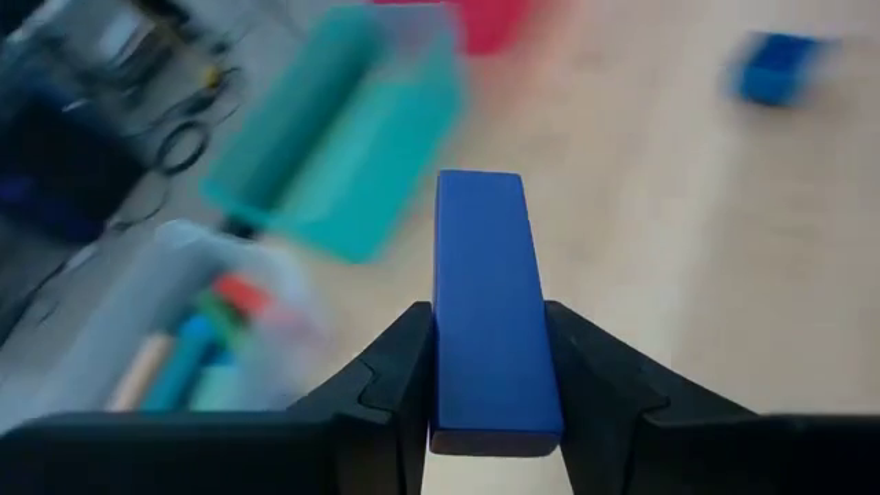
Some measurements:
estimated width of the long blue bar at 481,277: 2.4 cm.
